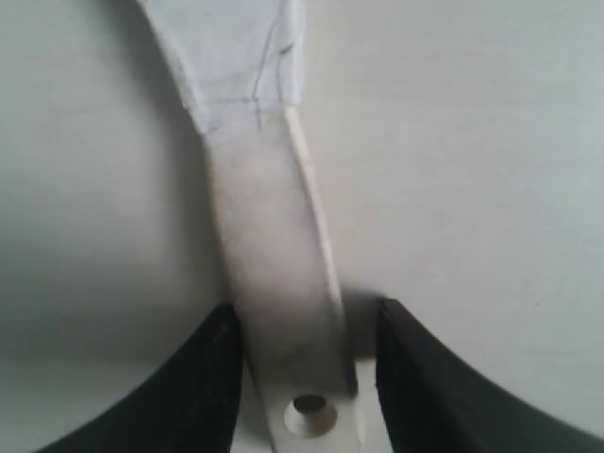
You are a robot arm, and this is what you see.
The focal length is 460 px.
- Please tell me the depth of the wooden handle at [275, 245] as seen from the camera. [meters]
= 0.100
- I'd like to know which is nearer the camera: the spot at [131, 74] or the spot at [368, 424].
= spot at [131, 74]
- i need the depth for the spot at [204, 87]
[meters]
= 0.090
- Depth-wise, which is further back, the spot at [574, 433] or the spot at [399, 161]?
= spot at [399, 161]
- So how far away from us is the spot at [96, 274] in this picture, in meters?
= 0.118
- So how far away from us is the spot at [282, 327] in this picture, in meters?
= 0.107
